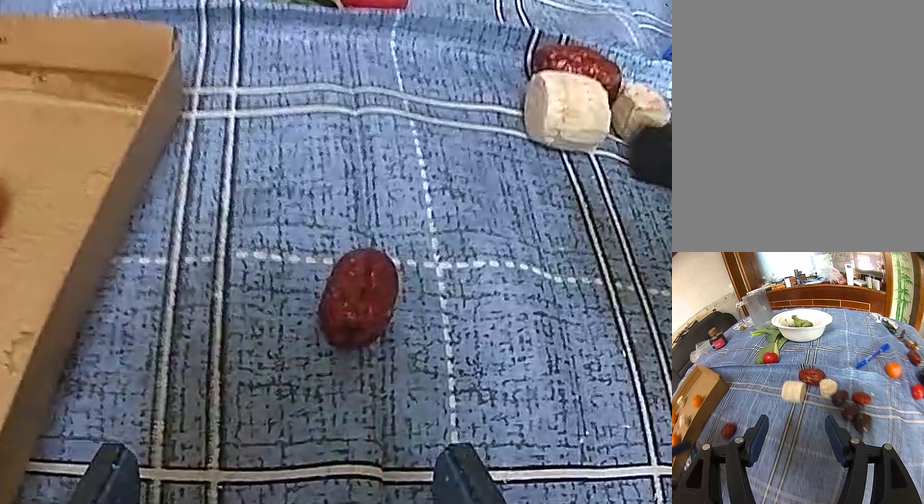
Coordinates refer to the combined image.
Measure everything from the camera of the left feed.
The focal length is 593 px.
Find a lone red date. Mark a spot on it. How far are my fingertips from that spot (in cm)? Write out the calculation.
Where the fingertips would meet: at (286, 452), depth: about 13.1 cm
Lone red date: at (358, 298), depth: about 16.9 cm
Forward = object depth - fingertip depth = 16.9 - 13.1 = 3.8 cm
Right of the fingertips: about 2.0 cm
Down from the fingertips: about -3.5 cm
Straight-line distance = sqrt(forward^2 + right^2 + down^2) = sqrt(3.8^2 + 2.0^2 + (-3.5)^2) = 5.5 cm
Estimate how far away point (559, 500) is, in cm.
15.4
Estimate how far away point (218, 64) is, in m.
0.24
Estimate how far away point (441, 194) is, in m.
0.21
